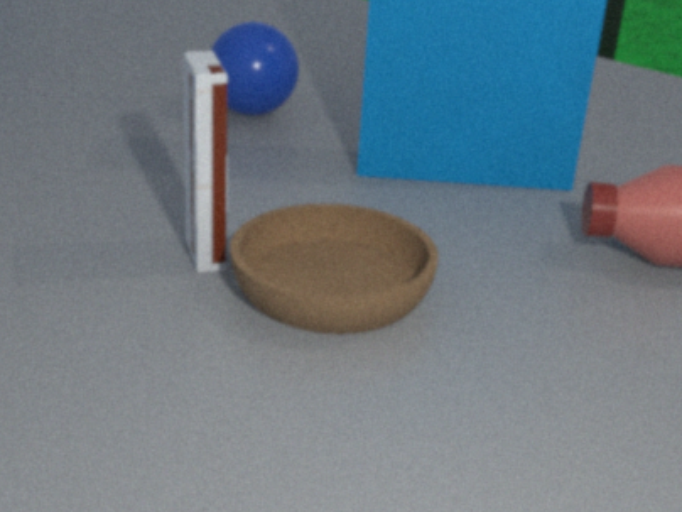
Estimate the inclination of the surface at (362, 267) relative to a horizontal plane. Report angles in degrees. 0
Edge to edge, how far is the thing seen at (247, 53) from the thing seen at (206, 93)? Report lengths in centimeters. 17.1
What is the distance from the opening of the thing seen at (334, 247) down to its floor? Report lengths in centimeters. 1.8
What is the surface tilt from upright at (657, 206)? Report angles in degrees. 29
